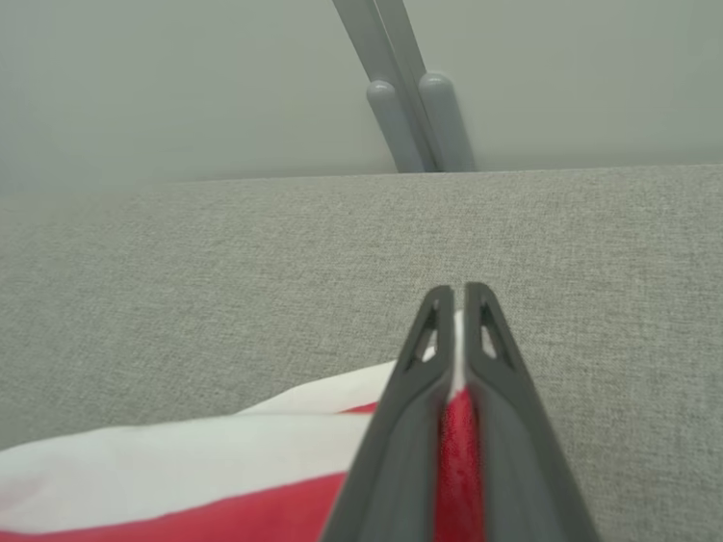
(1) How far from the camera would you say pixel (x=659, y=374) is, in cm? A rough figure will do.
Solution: The z-distance from the camera to pixel (x=659, y=374) is 15 centimeters.
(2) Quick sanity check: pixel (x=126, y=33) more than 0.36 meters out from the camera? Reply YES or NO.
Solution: YES
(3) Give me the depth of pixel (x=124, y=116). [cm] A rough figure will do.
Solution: Along the camera's viewing axis, pixel (x=124, y=116) is 77 centimeters out.
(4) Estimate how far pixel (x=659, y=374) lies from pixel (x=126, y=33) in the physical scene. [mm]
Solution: Pixel (x=126, y=33) and pixel (x=659, y=374) are 701 millimeters apart.
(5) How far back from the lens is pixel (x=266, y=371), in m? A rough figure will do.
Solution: In camera coordinates, pixel (x=266, y=371) has a depth of 0.21 meters.
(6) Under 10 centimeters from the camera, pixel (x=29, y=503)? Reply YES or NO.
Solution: NO
